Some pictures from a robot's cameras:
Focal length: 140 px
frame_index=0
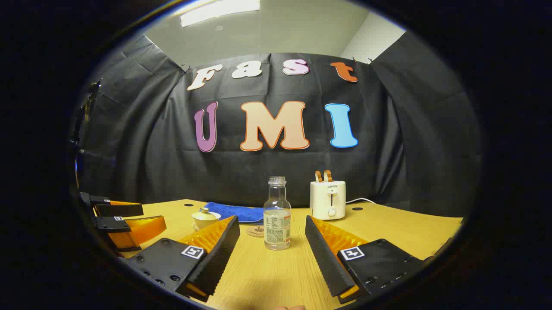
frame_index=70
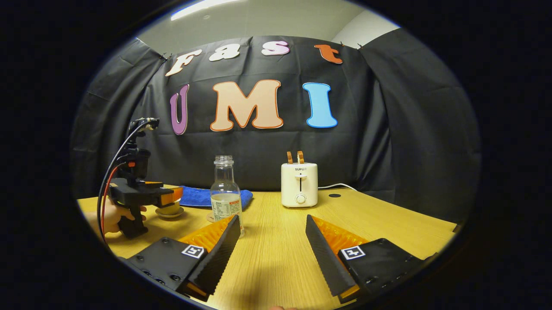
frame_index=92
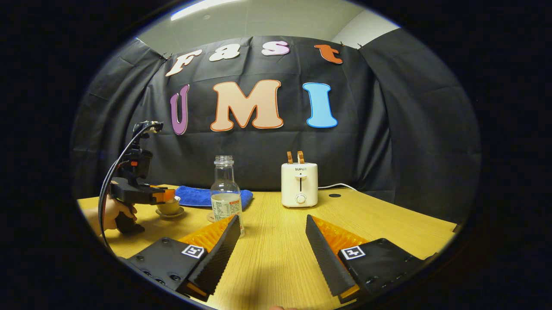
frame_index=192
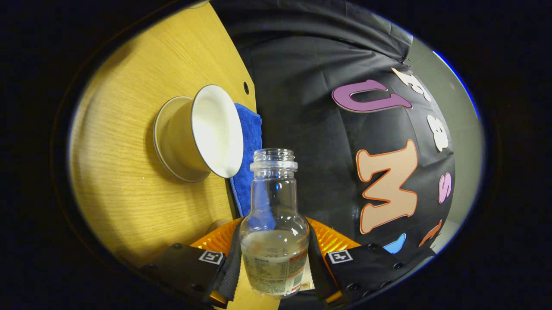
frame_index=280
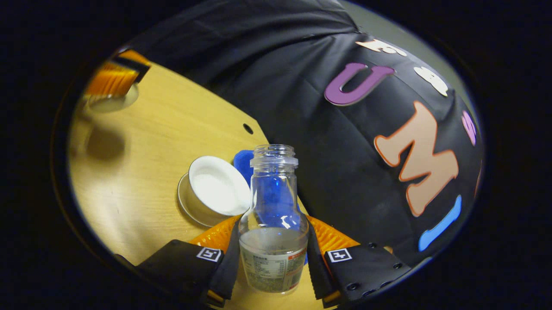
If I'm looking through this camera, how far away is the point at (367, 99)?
~0.402 metres
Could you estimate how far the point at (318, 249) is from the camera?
~0.074 metres
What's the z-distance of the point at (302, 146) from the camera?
~0.547 metres
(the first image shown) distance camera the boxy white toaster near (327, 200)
~0.454 metres
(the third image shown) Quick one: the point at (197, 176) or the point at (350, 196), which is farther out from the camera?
The point at (197, 176)
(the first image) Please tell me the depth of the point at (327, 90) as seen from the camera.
~0.739 metres
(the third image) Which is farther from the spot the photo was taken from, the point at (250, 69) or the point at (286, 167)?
The point at (250, 69)
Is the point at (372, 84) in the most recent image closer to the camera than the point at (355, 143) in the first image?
Yes
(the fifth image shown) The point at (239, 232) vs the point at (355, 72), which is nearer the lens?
The point at (239, 232)
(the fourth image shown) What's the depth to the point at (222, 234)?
~0.094 metres
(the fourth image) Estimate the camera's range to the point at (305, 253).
~0.086 metres
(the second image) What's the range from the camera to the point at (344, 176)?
~0.664 metres
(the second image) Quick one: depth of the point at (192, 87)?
~0.630 metres
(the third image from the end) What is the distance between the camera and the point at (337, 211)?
~0.383 metres
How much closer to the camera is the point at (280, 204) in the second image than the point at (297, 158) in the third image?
0.156 metres
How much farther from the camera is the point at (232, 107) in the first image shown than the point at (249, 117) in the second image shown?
0.109 metres
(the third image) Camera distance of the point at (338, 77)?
~0.643 metres
